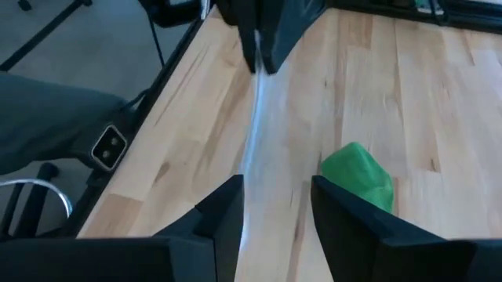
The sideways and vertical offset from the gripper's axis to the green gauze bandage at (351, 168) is 4in right and 3in down.
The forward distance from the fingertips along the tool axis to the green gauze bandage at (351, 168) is 6in.
